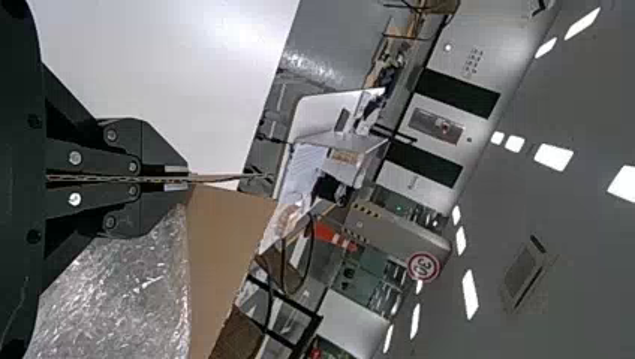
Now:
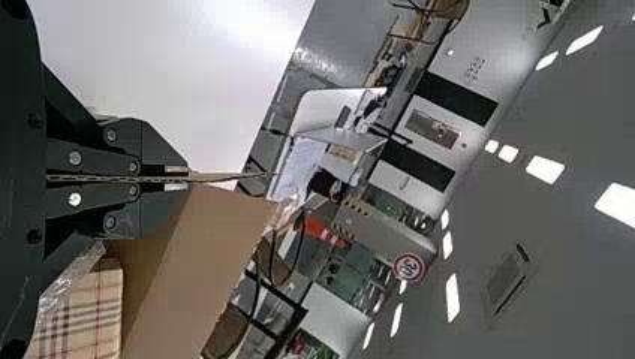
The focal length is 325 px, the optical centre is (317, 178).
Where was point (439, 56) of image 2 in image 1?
[437, 51]
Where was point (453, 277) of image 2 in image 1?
[468, 273]
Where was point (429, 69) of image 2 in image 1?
[427, 66]
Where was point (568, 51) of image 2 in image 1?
[566, 36]
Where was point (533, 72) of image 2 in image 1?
[533, 60]
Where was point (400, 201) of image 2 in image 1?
[410, 200]
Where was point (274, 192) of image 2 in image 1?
[278, 199]
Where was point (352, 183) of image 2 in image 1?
[357, 185]
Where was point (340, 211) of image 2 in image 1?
[350, 215]
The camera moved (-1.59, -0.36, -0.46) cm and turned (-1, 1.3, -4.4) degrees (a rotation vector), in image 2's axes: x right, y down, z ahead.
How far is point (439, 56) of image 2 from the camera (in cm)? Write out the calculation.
In image 1: (437, 51)
Lens distortion: small
Without the rotation = (437, 51) rotated by (1, -1.3, 4.4) degrees = (439, 55)
Parallax in y = 55 − 56 = -1 px, too small to triangulate
Depth by eye ≈ 944.6 cm
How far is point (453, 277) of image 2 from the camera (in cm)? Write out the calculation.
In image 1: (468, 273)
Lens distortion: small
Without the rotation = (468, 273) rotated by (1, -1.3, 4.4) degrees = (451, 277)
Parallax in x = 451 − 453 = -2 px, too small to triangulate
Depth by eye ≈ 579.5 cm
